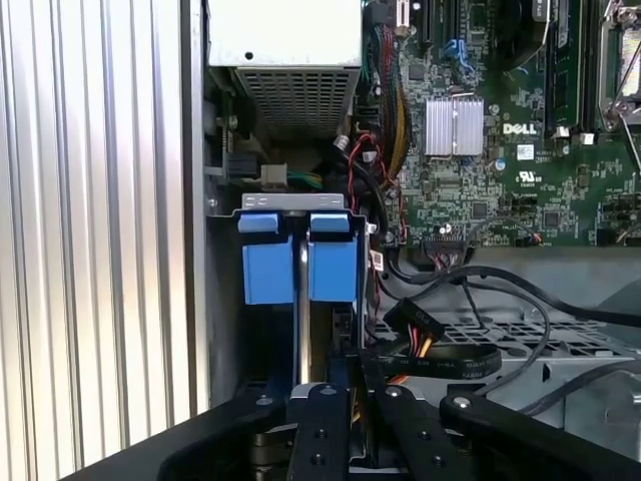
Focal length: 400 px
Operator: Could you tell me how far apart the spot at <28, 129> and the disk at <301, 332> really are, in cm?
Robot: My estimate is 29.1 centimeters.
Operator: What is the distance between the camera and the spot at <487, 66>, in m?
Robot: The depth is 0.306 meters.
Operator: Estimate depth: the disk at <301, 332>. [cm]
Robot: Looks like 18.4 centimeters.
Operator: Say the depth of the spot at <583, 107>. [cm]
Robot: I'd say 30.0 centimeters.
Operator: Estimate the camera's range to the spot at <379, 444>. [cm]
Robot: About 9.4 centimeters from the camera.
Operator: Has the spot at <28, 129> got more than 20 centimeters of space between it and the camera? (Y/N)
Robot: Y
